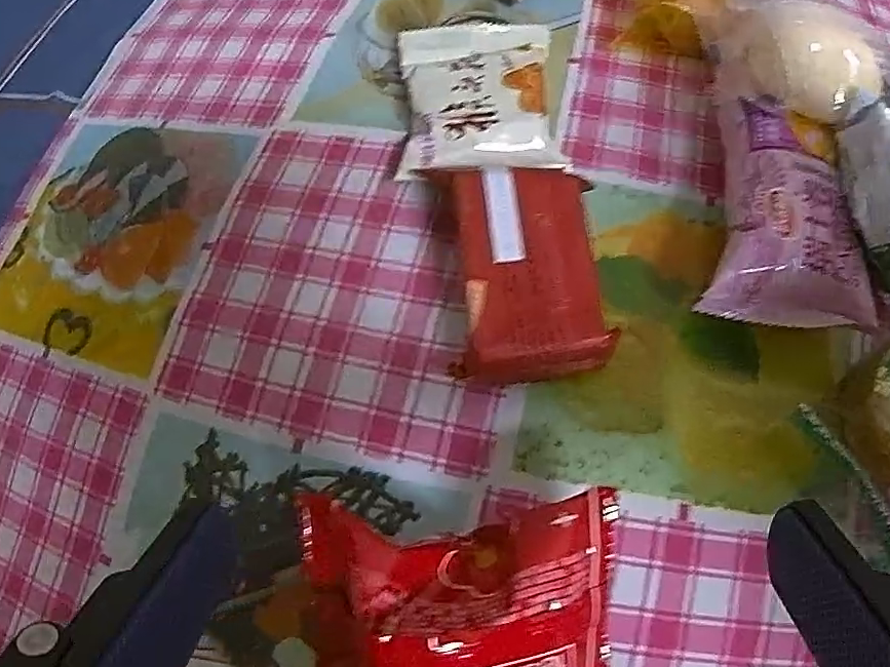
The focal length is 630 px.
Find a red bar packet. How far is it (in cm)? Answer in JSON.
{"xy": [532, 277], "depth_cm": 18.6}
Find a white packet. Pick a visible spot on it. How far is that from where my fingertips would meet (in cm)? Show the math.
Where the fingertips would meet: pixel (496, 488), depth ≈ 13.1 cm
White packet: pixel (475, 103), depth ≈ 22.7 cm
Ahead = object depth - fingertip depth = 22.7 - 13.1 = 9.6 cm
Right of the fingertips ≈ -0.8 cm
Down from the fingertips ≈ -11.8 cm
Distance = sqrt(ahead^2 + right^2 + down^2) = sqrt(9.6^2 + (-0.8)^2 + (-11.8)^2) = 15.2 cm
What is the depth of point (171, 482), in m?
0.19
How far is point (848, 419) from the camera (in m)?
0.18
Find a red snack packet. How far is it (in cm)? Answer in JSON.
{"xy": [470, 631], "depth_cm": 13.4}
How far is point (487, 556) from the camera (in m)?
0.15
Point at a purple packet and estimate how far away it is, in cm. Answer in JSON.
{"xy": [794, 226], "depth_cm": 18.2}
